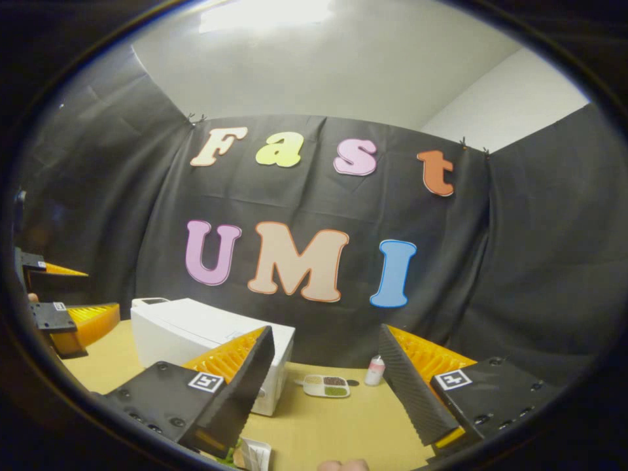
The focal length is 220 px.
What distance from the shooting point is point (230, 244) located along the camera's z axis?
82.5cm

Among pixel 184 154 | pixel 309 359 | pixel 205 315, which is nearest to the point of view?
pixel 205 315

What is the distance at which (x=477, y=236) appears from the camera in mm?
731

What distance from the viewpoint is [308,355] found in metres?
0.744

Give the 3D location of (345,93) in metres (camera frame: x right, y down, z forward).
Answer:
(0.230, -1.339, 1.334)

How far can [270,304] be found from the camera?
0.777 meters

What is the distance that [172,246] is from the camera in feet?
2.715

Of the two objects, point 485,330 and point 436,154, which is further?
point 436,154

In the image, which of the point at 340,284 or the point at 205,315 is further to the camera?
the point at 340,284

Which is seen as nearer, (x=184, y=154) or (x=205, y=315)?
(x=205, y=315)

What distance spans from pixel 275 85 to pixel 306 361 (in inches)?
78.73

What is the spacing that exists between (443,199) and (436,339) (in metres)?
0.727

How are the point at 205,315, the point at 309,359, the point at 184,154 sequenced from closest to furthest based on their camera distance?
the point at 205,315, the point at 309,359, the point at 184,154

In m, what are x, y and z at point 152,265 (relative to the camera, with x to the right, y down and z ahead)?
(-0.820, 0.161, 0.807)

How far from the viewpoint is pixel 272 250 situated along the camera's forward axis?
2.655ft

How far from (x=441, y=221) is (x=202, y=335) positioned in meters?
0.965

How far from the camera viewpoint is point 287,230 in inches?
32.25

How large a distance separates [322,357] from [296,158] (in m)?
0.989

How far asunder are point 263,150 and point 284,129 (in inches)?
6.75

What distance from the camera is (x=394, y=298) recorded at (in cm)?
75.5

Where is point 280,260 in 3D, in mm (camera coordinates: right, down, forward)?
(-132, 110, 800)

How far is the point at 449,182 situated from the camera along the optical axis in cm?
79.4

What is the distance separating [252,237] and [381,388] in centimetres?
87.6
